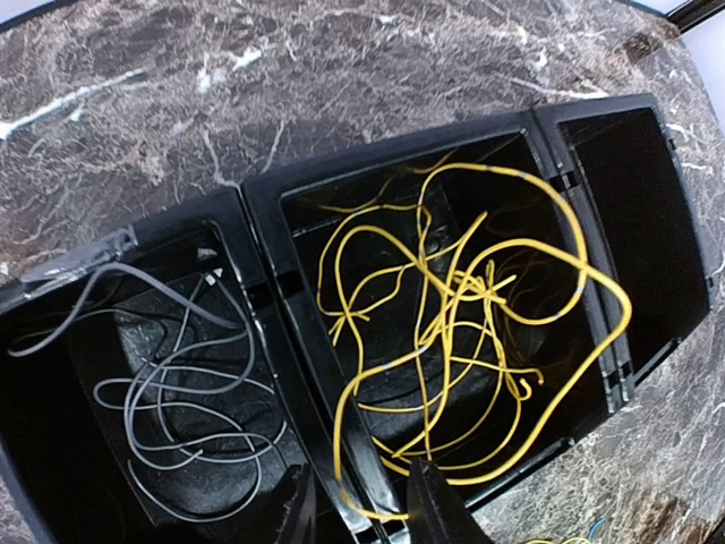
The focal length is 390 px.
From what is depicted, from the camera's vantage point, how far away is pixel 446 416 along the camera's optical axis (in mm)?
202

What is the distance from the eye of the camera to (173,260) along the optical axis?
0.436ft

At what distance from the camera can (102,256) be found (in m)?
0.099

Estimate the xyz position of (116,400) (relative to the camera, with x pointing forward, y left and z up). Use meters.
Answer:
(0.162, 0.118, -0.063)

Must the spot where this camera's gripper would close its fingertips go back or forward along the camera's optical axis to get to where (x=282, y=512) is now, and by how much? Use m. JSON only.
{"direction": "back", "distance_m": 0.023}

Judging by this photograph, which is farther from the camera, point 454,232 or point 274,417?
point 454,232

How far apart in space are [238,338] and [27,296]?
4.02 inches

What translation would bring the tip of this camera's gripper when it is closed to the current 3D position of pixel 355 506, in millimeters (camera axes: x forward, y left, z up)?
(19, 2, -21)

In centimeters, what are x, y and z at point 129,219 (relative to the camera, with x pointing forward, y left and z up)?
(17.4, 11.3, 2.8)

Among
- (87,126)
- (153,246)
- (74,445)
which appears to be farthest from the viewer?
(87,126)

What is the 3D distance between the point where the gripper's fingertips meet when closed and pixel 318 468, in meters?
0.023

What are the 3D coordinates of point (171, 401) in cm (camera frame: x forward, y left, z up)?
(16.9, 8.8, -6.2)

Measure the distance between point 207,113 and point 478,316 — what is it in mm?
186

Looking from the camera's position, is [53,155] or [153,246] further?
[53,155]

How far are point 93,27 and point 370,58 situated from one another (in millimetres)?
180

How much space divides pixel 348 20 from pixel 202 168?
0.433ft

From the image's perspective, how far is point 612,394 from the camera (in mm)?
141

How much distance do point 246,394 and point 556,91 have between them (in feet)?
0.972

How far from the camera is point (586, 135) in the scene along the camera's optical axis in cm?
20.3

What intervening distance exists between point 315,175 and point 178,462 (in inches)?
6.09

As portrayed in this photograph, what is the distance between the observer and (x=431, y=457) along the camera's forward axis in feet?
0.643

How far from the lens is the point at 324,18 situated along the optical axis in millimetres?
207

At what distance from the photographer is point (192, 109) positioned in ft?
0.607

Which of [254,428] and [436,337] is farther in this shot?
[436,337]

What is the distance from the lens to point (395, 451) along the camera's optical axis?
192 millimetres

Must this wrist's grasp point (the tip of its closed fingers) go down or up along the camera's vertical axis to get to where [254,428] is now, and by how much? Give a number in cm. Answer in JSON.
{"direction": "down", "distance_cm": 2.2}

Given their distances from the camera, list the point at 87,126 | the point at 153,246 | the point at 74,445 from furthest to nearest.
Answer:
the point at 87,126 > the point at 74,445 > the point at 153,246
